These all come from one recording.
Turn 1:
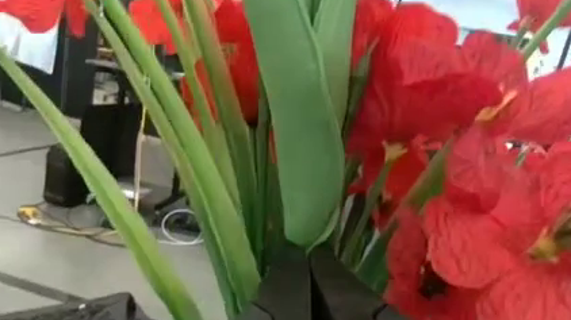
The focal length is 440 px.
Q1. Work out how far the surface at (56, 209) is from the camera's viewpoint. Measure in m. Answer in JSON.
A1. {"answer_m": 2.81}

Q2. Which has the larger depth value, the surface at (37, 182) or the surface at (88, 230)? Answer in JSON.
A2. {"answer": "surface at (37, 182)"}

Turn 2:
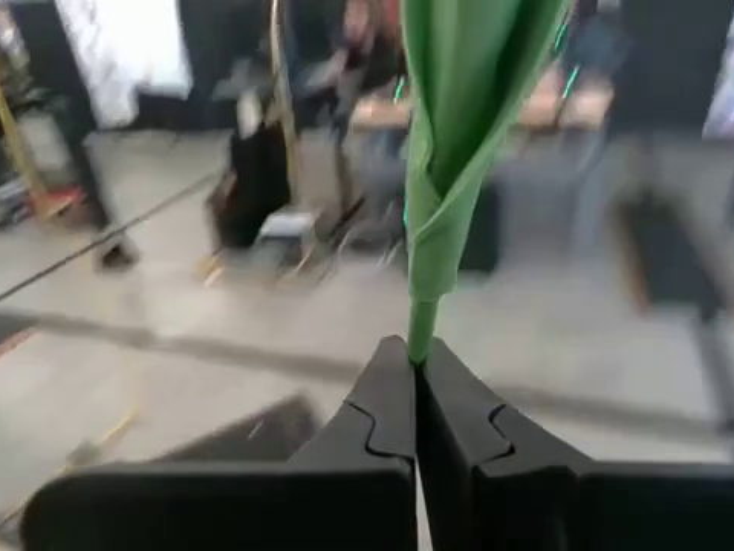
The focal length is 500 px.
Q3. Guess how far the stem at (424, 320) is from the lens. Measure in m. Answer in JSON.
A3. {"answer_m": 0.10}

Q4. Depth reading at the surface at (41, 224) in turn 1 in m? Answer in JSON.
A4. {"answer_m": 2.57}

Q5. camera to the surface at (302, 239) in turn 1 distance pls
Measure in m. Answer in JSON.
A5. {"answer_m": 0.12}

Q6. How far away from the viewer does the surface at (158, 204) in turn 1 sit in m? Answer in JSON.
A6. {"answer_m": 3.03}

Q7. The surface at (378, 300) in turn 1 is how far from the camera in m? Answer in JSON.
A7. {"answer_m": 0.07}

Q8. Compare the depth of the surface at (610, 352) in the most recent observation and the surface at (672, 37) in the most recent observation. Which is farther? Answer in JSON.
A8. {"answer": "surface at (672, 37) in the most recent observation"}

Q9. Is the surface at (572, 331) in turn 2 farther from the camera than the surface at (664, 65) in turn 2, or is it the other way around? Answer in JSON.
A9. {"answer": "surface at (664, 65) in turn 2"}

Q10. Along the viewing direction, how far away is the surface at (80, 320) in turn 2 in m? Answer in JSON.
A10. {"answer_m": 2.63}

